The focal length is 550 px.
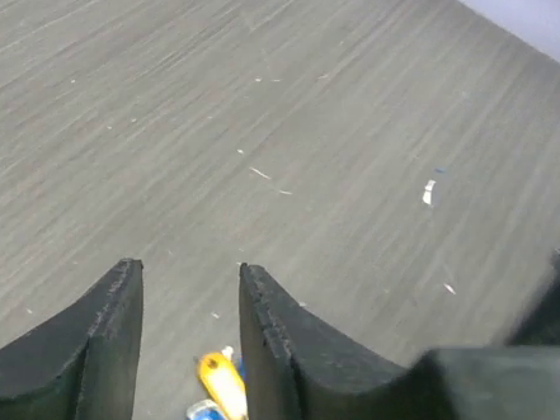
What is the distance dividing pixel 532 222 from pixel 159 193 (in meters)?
0.322

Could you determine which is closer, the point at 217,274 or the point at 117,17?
the point at 217,274

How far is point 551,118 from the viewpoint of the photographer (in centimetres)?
59.6

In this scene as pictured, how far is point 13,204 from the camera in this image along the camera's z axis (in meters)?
0.367

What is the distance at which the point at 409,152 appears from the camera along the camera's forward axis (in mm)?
510

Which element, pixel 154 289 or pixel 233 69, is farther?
pixel 233 69

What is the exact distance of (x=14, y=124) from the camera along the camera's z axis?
403mm

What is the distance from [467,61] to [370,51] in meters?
0.112

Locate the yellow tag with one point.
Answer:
[220, 386]

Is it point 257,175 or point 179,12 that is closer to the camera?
point 257,175

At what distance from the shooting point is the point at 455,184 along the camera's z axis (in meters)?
0.505

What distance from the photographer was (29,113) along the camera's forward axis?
0.413m

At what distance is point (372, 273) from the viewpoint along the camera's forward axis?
42.8cm

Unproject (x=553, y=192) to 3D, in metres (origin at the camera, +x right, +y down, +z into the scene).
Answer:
(0.243, -0.016, 0.536)

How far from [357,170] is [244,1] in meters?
0.223

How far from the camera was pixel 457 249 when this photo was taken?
465 mm

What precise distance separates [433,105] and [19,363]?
53.0cm

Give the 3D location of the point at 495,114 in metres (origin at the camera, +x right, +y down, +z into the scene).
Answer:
(0.209, -0.094, 0.574)
